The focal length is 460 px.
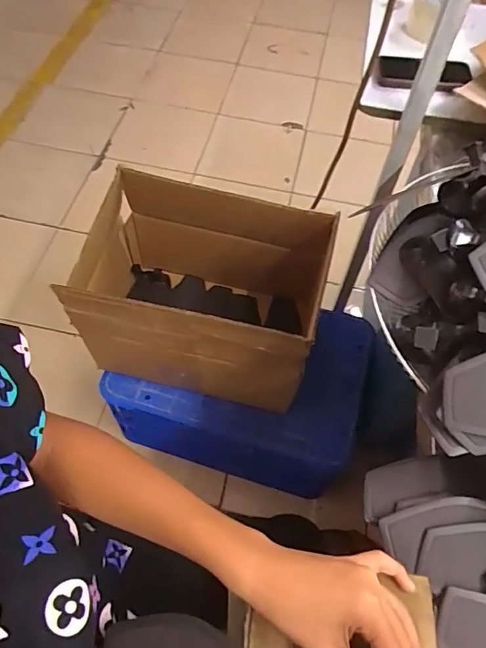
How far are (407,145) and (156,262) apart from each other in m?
0.645

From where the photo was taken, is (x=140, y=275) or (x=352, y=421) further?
(x=140, y=275)

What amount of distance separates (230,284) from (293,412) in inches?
14.02

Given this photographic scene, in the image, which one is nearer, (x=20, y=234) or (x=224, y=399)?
(x=224, y=399)

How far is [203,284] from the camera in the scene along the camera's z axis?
1187 mm

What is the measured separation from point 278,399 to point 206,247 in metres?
0.394

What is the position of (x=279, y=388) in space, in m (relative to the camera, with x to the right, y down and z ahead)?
(0.073, 0.129, 0.918)

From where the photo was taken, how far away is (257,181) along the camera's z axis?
1.883 meters

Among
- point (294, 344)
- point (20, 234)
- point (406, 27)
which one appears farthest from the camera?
point (20, 234)

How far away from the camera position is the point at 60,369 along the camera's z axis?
1.388 meters

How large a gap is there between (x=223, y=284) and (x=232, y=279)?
3.5 cm

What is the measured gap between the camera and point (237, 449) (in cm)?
104.1

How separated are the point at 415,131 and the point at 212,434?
72.9 cm

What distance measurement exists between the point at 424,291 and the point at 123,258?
796 mm

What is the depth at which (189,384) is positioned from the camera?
1.015m

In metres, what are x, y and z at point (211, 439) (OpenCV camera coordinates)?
(-0.073, 0.264, 1.050)

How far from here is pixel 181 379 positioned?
100.7 centimetres

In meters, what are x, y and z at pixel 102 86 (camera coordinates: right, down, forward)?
(-0.670, -1.129, 2.188)

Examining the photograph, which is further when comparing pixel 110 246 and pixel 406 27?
pixel 110 246

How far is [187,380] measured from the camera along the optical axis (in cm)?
100.3

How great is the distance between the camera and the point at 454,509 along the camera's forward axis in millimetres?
432

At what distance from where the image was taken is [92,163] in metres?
1.856

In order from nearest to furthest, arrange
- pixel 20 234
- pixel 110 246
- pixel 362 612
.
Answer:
pixel 362 612 < pixel 110 246 < pixel 20 234
